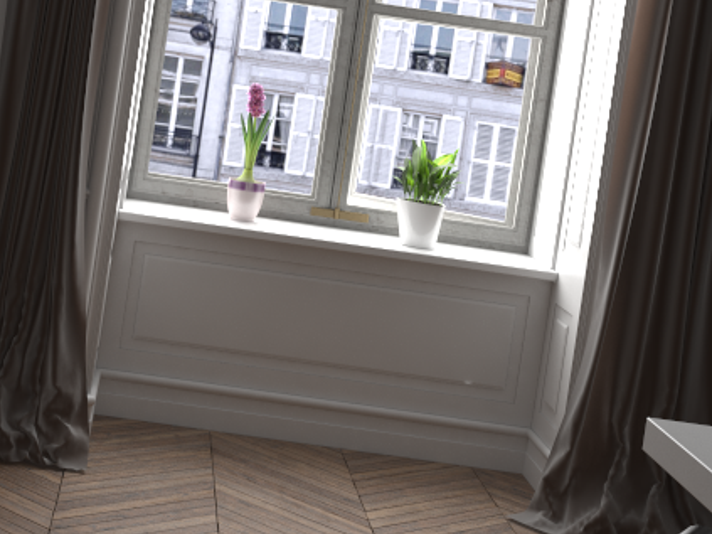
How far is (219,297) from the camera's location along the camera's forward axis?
198 inches

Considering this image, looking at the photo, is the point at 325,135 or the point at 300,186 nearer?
the point at 325,135

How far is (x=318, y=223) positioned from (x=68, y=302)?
1158 mm

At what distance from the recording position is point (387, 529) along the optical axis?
4.40 meters

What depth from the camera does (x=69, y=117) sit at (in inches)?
174

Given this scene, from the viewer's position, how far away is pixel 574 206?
16.4 feet

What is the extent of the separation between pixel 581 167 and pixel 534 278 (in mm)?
432

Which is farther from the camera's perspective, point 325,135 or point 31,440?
point 325,135

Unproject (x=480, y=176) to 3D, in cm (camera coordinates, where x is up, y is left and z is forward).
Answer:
(50, -68, 826)

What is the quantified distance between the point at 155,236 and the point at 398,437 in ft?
3.46

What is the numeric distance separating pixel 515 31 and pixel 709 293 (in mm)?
1180

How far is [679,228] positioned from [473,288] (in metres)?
0.76

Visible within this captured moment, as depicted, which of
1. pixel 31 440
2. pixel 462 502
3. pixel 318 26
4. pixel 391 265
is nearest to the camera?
pixel 31 440

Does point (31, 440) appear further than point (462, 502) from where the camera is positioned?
No

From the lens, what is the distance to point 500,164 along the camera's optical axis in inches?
325

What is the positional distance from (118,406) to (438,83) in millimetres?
3707

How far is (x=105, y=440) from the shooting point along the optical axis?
4.76m

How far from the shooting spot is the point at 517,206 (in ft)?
17.8

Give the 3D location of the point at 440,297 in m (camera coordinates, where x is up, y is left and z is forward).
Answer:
(-0.10, -0.28, 5.13)

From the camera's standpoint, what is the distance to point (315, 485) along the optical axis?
15.4 ft

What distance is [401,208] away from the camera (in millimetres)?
5170

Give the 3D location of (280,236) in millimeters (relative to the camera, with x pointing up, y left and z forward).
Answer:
(100, 251, 4973)

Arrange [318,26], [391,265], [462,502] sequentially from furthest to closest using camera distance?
[318,26] > [391,265] > [462,502]
